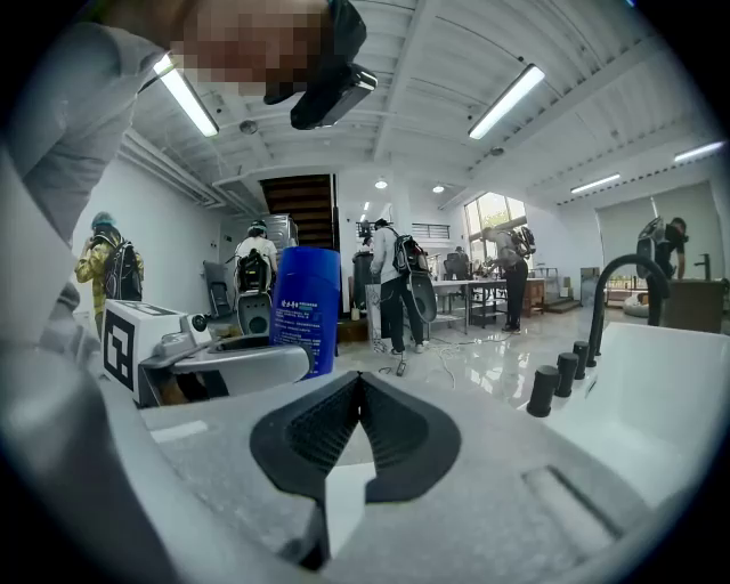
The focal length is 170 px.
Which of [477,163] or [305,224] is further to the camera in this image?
[305,224]

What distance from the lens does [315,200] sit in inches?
124.32

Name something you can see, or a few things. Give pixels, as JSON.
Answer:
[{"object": "black faucet", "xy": [599, 302]}]

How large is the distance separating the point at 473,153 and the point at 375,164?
168.1 cm

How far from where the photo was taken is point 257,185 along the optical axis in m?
2.497

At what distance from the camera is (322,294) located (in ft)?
0.435

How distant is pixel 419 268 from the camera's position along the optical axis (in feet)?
5.046

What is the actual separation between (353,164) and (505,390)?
3.206 metres

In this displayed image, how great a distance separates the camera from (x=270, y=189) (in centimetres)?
278.3

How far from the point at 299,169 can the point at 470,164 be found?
2.981m

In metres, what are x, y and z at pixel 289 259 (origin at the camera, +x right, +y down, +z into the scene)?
(-0.057, -0.023, 0.132)

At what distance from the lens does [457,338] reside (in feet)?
7.030

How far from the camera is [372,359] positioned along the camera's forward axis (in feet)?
5.762

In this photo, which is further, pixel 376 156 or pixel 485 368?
pixel 376 156

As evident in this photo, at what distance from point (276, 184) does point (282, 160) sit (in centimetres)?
55.6

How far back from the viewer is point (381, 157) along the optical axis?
2.335 meters

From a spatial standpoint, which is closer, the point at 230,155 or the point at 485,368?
the point at 485,368

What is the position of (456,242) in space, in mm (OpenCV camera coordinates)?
(3330, -1576, 5361)
